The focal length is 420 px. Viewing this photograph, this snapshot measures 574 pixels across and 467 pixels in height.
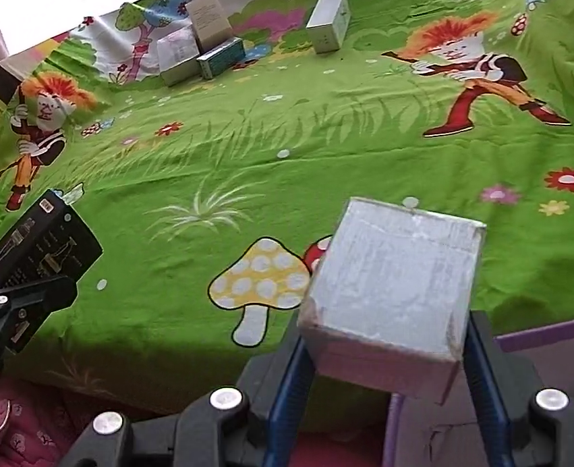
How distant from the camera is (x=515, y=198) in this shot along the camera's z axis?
223 millimetres

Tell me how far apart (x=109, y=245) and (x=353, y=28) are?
419 mm

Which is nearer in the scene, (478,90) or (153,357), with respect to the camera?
(153,357)

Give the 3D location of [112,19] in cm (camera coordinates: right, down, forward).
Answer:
(-36.6, -39.9, 68.9)

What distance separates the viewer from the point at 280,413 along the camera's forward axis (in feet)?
0.27

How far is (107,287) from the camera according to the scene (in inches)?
11.23

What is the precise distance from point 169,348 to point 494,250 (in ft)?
0.63

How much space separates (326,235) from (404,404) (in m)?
0.12

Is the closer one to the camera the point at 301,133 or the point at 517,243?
the point at 517,243

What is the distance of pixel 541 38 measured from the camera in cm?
30.6

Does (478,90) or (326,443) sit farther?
(478,90)

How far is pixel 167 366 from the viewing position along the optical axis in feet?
0.76

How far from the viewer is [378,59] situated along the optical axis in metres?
0.45

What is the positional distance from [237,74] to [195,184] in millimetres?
256

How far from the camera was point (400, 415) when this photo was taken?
0.504ft

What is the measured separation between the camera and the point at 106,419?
0.08 metres

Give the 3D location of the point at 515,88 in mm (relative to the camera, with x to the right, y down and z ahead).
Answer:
(204, -134, 320)
